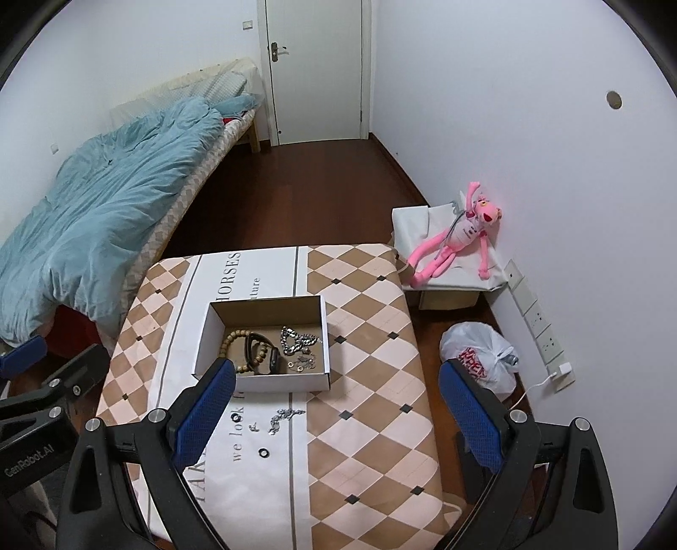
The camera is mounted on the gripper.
Please determine how far apart the white plastic bag at (478,360) and the pink plush toy at (457,236) are.
Answer:
0.434 meters.
Please determine how far apart the small earring at (253,427) and the spot at pixel (430,393) are.
Answer:
0.629 meters.
Please determine how far apart the spot at pixel (179,308) and the table at (372,338) are.
Answer:
0.367 meters.
